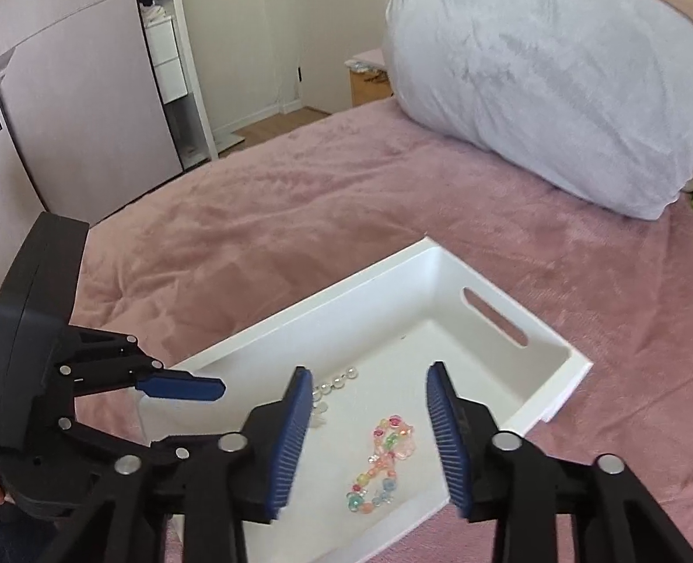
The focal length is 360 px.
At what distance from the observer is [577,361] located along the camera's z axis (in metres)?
0.21

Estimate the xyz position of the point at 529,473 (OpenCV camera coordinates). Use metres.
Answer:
(0.038, 0.041, 0.060)

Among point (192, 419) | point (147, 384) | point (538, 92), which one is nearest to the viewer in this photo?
point (147, 384)

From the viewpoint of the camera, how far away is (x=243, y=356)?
0.26m

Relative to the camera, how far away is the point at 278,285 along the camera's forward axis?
1.330ft

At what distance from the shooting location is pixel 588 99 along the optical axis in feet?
1.14

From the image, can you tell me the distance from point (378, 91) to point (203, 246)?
3.467ft

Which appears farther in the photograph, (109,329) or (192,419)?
(109,329)

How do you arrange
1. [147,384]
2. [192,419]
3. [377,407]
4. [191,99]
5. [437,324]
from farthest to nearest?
[191,99] → [437,324] → [377,407] → [192,419] → [147,384]

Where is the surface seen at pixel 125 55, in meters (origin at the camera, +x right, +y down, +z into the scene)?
(-0.964, -0.952, 1.082)

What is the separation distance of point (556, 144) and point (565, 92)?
3.46 inches

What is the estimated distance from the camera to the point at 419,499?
6.46 inches

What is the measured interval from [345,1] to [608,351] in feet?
6.64

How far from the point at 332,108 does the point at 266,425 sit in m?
2.36

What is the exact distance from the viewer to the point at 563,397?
20.2cm

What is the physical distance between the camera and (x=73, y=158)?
117.0 cm

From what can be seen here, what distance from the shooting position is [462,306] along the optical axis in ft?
1.05

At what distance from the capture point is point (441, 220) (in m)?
0.47

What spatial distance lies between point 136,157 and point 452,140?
144.8 centimetres

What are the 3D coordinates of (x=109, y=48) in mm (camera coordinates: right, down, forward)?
(-1014, -966, 1015)

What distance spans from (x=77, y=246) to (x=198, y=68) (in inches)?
88.51

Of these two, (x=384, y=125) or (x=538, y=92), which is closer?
(x=538, y=92)

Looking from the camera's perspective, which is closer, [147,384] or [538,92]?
[147,384]
